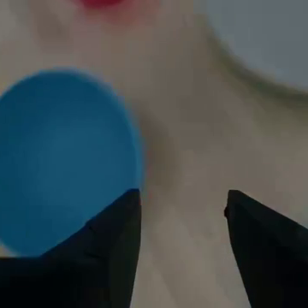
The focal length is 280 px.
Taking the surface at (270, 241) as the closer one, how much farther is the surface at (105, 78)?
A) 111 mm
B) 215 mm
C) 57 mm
B
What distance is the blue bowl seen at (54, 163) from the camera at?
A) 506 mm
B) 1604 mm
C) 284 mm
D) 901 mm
C
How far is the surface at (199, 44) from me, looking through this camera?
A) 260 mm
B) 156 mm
A
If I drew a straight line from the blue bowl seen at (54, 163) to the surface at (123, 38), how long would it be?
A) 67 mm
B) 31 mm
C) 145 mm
C
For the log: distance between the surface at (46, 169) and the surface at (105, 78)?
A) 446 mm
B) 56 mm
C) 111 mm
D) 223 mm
C
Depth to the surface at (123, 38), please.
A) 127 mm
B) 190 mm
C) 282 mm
C
